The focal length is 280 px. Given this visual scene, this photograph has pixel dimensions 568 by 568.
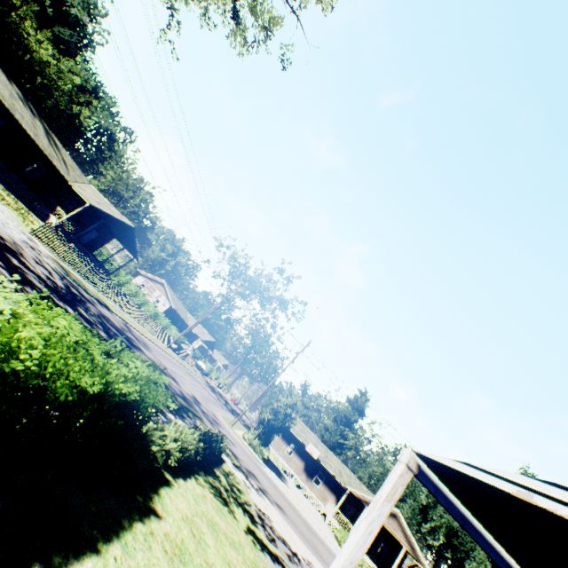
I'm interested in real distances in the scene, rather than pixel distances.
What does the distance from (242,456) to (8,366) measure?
2148 cm

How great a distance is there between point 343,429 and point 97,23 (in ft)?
356

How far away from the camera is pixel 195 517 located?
708 cm

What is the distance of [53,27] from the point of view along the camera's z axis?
193ft

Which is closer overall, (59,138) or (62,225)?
(62,225)

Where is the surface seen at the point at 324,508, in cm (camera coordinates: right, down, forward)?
(512, 2852, 3600)

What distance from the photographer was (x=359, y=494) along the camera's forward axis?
1296 inches

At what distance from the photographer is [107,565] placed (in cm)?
386

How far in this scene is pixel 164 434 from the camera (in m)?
7.00

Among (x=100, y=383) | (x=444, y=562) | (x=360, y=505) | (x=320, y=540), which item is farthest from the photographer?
(x=444, y=562)

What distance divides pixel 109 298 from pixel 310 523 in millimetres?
25096

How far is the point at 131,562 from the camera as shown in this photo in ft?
14.0

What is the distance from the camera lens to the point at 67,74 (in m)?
56.9

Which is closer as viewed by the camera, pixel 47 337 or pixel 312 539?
pixel 47 337

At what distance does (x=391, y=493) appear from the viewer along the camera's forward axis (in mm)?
5465

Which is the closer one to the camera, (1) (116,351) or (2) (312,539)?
(1) (116,351)

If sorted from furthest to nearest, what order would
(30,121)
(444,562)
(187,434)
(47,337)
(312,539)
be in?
(444,562) > (30,121) > (312,539) > (187,434) > (47,337)

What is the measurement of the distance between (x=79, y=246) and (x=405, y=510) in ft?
304

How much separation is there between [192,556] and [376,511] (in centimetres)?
378

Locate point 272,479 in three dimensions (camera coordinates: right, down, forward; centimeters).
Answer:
(-94, 1665, 2416)

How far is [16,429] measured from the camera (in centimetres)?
297

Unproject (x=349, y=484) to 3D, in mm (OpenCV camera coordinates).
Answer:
(8721, 26756, 37969)

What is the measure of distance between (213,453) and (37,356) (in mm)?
11321
